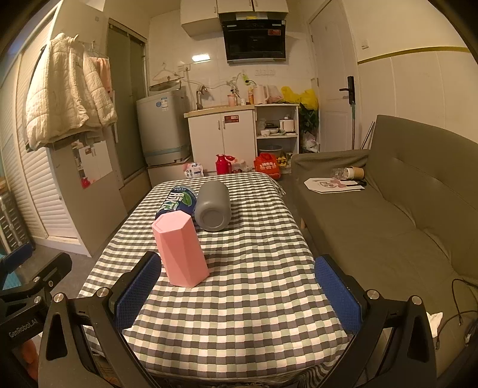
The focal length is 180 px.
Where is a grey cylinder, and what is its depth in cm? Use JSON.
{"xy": [213, 206], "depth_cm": 32.8}
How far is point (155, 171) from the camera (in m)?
1.965
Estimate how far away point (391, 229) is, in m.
0.559
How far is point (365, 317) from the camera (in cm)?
5.0
